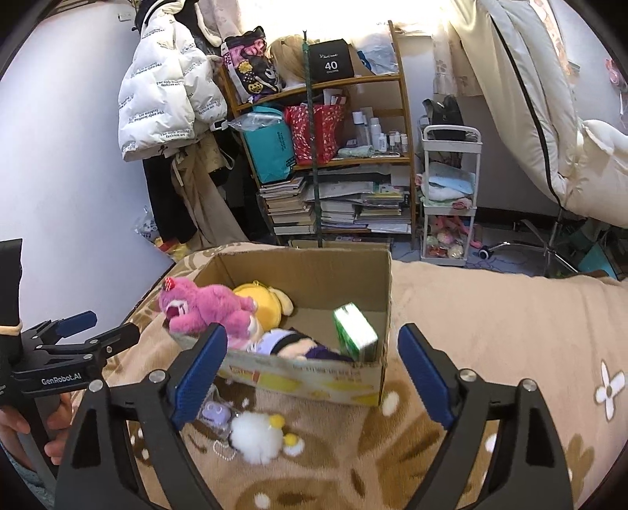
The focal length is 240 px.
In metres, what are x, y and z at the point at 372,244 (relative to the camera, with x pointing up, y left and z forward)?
(0.074, -0.270, 1.083)

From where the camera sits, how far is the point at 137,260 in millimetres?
1053

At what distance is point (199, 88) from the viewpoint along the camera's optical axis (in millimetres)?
672

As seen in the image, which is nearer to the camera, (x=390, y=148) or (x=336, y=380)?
(x=336, y=380)

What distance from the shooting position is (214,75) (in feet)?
2.362

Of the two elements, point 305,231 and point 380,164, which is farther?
point 305,231

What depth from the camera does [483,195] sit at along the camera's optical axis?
1017 millimetres

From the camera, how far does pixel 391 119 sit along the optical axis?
915 millimetres

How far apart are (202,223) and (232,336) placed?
1.023 metres

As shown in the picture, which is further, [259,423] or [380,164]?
[380,164]

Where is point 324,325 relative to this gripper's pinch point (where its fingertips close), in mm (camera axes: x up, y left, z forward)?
(-55, -15, 203)

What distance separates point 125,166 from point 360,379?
53.29 inches

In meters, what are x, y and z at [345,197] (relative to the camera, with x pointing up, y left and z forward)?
(0.273, -0.139, 1.025)

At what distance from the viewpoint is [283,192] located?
102.8 cm

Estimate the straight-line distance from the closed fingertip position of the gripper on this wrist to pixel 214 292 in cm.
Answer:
14.3

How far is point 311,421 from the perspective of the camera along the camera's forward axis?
0.234m

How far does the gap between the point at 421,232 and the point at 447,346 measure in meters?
0.846

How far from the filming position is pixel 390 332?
306 millimetres

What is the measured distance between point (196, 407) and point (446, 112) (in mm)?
812

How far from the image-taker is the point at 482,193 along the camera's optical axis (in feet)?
3.319

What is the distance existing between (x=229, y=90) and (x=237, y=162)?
0.391m

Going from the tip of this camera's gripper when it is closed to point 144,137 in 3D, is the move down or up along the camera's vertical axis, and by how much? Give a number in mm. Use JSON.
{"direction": "up", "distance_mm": 437}

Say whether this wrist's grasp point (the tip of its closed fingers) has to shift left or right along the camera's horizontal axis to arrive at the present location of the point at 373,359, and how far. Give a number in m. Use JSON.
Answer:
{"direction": "right", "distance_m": 0.059}

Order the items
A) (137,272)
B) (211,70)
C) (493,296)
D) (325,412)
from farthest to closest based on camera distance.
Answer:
1. (137,272)
2. (211,70)
3. (493,296)
4. (325,412)

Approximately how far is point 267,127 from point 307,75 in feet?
0.831

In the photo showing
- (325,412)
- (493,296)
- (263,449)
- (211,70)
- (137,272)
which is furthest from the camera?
(137,272)

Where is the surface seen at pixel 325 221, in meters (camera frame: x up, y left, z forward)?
(0.180, -0.059, 1.104)
